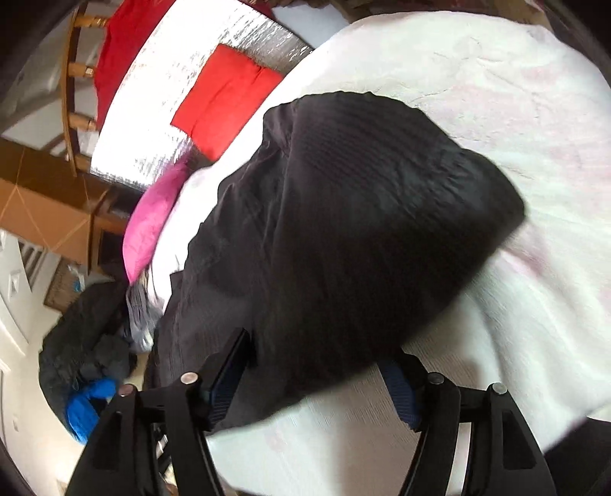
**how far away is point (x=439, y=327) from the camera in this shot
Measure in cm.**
10.4

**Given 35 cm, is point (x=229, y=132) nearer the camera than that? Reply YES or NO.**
NO

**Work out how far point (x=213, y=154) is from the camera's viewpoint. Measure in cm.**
69.0

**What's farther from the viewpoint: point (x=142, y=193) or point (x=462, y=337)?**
point (x=142, y=193)

